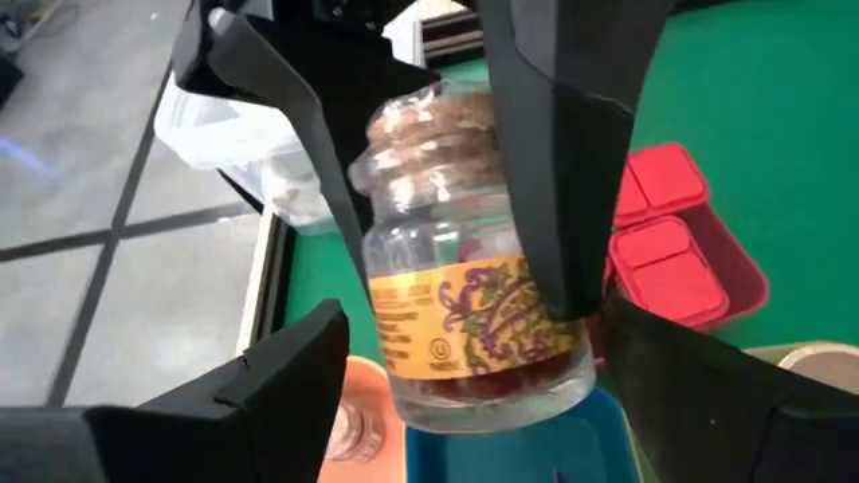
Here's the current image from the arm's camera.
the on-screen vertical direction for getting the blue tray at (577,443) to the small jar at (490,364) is up
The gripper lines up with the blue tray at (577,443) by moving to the right.
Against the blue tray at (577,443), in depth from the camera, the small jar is closer.
